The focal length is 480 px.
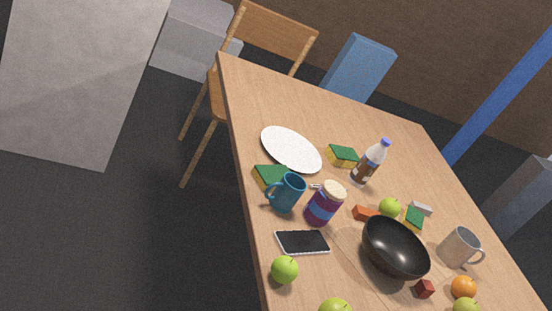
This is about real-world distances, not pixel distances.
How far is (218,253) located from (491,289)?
114.6 cm

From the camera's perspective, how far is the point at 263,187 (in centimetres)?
124.8

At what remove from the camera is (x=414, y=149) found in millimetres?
1950

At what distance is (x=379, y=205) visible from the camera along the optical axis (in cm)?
143.0

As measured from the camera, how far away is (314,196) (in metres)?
1.226

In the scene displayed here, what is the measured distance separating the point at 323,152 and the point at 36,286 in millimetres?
1072

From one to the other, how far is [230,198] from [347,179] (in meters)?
1.076

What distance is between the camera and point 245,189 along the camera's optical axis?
1227 mm

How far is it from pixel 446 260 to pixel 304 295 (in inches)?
22.18

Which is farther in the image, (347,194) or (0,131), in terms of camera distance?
(0,131)

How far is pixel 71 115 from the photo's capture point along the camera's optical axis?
1954 millimetres

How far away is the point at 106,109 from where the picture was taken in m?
1.968

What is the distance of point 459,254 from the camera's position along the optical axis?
1378 millimetres

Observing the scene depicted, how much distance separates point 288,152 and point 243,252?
0.915 metres

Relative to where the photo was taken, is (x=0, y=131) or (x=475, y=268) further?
(x=0, y=131)

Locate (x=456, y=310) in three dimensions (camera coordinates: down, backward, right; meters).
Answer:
(0.390, -1.218, 0.455)

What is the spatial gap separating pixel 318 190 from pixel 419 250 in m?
0.332

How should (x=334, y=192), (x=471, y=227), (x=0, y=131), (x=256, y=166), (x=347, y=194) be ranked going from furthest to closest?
(x=0, y=131)
(x=471, y=227)
(x=347, y=194)
(x=256, y=166)
(x=334, y=192)

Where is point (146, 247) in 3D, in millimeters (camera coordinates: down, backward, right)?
(376, -1983, -530)

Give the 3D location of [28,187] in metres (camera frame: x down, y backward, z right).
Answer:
(0.127, -1.927, -0.987)

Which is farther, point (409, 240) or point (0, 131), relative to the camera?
point (0, 131)

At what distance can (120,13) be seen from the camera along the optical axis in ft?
5.660

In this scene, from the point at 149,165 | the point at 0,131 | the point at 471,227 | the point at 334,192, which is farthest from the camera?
the point at 149,165
